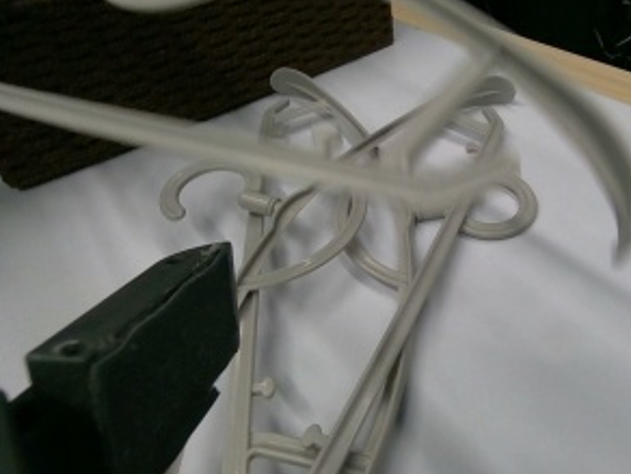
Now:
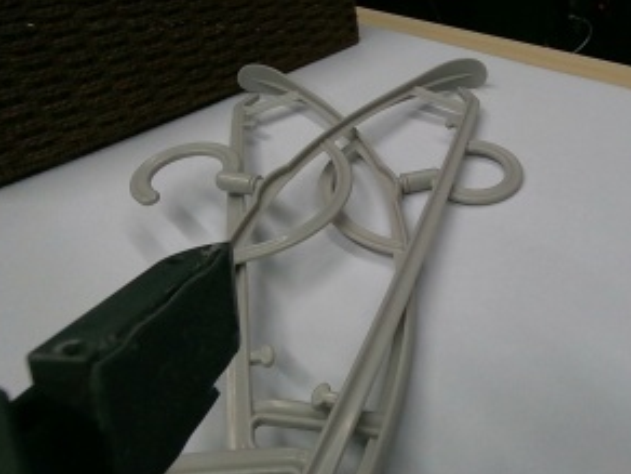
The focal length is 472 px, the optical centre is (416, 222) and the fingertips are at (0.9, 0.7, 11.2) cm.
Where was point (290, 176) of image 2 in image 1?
[309, 197]
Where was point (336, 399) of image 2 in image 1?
[325, 441]
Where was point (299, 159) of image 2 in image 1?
[318, 180]
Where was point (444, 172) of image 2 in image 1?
[458, 200]
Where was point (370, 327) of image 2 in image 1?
[368, 364]
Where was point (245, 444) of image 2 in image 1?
out of view
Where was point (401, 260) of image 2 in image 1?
[405, 294]
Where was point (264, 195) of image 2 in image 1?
[282, 219]
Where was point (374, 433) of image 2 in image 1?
out of view
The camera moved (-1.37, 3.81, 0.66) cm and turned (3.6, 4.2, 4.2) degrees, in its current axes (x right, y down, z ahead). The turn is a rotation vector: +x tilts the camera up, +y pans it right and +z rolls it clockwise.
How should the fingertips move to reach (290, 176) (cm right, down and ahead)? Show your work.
Same point in image 1: (309, 197)
Lens distortion: small
Without the rotation = (309, 197) rotated by (-3.6, -4.2, -4.2) degrees = (272, 236)
Parallax in y = 236 - 176 = 60 px
Pixels from centre = 236 - 222 = 14 px
Depth = (focal length * move down - pixels from centre * move ahead) / parallax = (472 * 3.81 - 14 * 0.66) / 60 = (1798.32 - 9.24) / 60 = 1789.08 / 60 = 29.8 cm
Right of the camera = (x - centre x) * depth / focal length = (290 - 416) * 29.8 / 472 = -8.0 cm
Down from the camera = (y - centre y) * depth / focal length = (176 - 222) * 29.8 / 472 = -2.9 cm
From the fingertips = (right, down, depth) - fingertips = (-8.0, -2.9, 29.8) - (0.9, 0.7, 11.2) = (-8.9, -3.6, 18.6) cm
Between the fingers? no
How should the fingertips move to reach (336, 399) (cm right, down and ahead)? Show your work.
Same point in image 1: (325, 441)
Lens distortion: small
Without the rotation = (325, 441) rotated by (-3.6, -4.2, -4.2) degrees = (303, 490)
Parallax in y = 490 - 399 = 91 px
Pixels from centre = 490 - 222 = 268 px
Depth = (focal length * move down - pixels from centre * move ahead) / parallax = (472 * 3.81 - 268 * 0.66) / 91 = (1798.32 - 176.88) / 91 = 1621.44 / 91 = 17.8 cm
Right of the camera = (x - centre x) * depth / focal length = (336 - 416) * 17.8 / 472 = -3.0 cm
Down from the camera = (y - centre y) * depth / focal length = (399 - 222) * 17.8 / 472 = 6.7 cm
From the fingertips = (right, down, depth) - fingertips = (-3.0, 6.7, 17.8) - (0.9, 0.7, 11.2) = (-3.9, 6.0, 6.6) cm
Between the fingers? no
